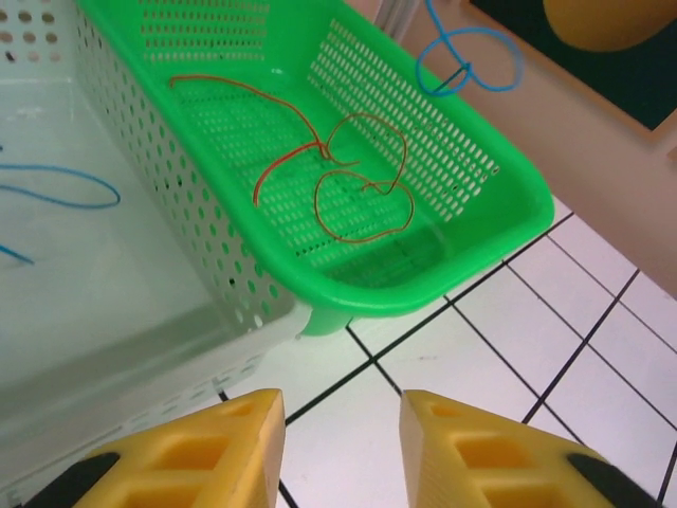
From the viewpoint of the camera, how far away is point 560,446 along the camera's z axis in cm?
6.6

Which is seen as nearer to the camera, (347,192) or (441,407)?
(441,407)

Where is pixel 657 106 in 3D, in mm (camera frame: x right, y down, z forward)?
(379, -177, 490)

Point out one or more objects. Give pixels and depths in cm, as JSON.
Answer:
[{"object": "green basket", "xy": [497, 169], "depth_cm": 35.6}]

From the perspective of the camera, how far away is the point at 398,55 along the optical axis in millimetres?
401

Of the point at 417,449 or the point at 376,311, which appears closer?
the point at 417,449

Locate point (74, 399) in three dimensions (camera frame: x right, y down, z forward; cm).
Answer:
(-13.5, 7.4, 21.3)

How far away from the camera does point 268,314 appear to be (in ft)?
0.74

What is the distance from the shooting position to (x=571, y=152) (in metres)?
0.57

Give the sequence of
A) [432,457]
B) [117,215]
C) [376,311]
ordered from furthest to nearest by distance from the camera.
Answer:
[117,215] → [376,311] → [432,457]

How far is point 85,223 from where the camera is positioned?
27.8cm

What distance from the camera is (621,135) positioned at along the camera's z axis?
20.58 inches

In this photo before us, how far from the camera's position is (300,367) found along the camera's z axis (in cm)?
27.0

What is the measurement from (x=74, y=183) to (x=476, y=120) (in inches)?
12.77

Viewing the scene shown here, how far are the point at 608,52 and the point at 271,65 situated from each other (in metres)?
0.41

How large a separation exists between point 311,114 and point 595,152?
1.254 feet

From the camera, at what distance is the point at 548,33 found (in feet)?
1.79

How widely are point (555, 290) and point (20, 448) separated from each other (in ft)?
1.41
